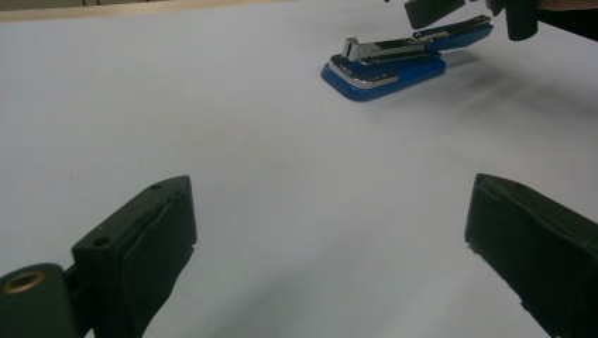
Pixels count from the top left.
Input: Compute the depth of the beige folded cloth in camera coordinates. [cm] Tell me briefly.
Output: This image doesn't seem to have a beige folded cloth in it.
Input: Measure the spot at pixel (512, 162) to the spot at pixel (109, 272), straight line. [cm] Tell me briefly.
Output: The distance is about 26.2 centimeters.
